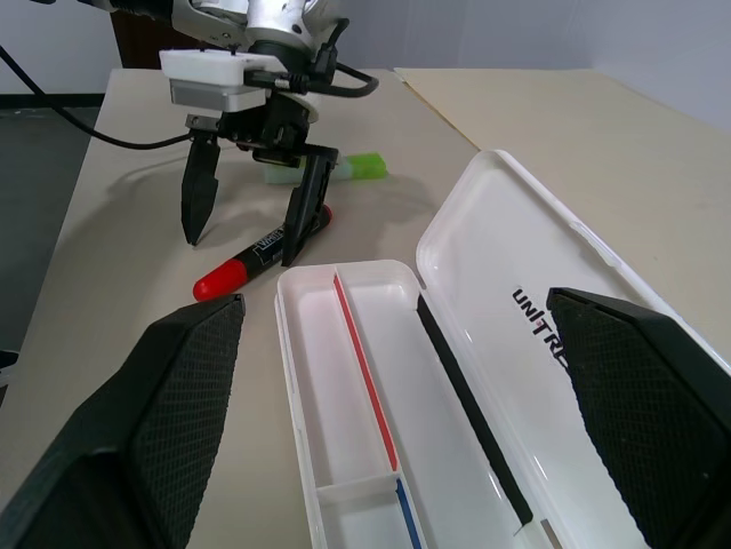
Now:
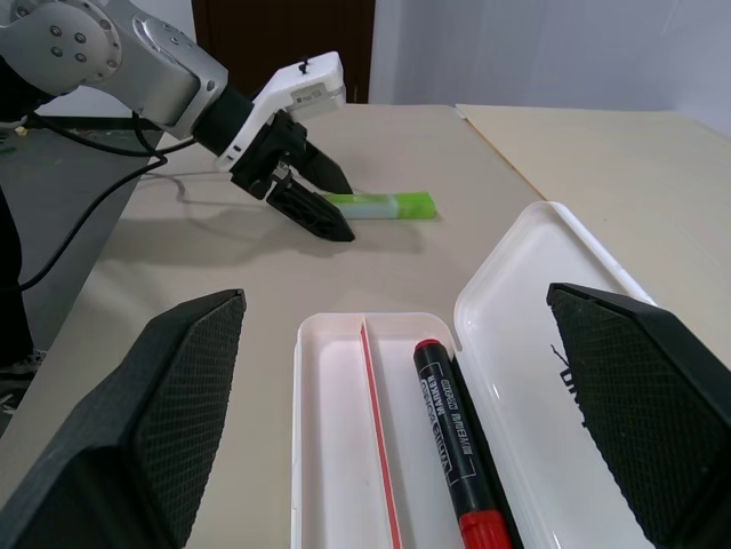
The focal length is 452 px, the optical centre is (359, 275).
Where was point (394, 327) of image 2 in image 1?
[363, 275]
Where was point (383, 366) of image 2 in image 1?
[357, 310]
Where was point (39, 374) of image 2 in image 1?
[27, 346]
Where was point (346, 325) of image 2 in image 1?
[319, 277]
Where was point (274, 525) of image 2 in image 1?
[282, 448]
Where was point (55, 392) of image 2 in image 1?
[48, 361]
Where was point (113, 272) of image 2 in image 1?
[81, 246]
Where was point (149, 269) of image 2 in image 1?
[117, 240]
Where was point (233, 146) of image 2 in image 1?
moved
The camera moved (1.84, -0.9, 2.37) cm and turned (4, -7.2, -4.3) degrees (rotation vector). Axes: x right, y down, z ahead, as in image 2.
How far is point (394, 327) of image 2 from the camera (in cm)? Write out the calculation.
Match in image 1: (363, 275)
Lens distortion: small
Without the rotation = (363, 275) rotated by (-4, 7.2, 4.3) degrees = (419, 309)
Disparity in x = 419 − 394 = 25 px
Pixels from centre = 419 − 359 = 60 px
Depth = (focal length × move right − pixels from centre × move ahead) / disparity = (452 × 1.84 − 60 × 2.37) / 25 = (831.68 − 142.2) / 25 = 689.48 / 25 = 27.6 cm
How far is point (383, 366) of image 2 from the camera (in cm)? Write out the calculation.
Match in image 1: (357, 310)
Lens distortion: small
Without the rotation = (357, 310) rotated by (-4, 7.2, 4.3) degrees = (410, 344)
Disparity in x = 410 − 383 = 27 px
Pixels from centre = 410 − 359 = 51 px
Depth = (focal length × move right − pixels from centre × move ahead) / disparity = (452 × 1.84 − 51 × 2.37) / 27 = (831.68 − 120.87) / 27 = 710.81 / 27 = 26.3 cm
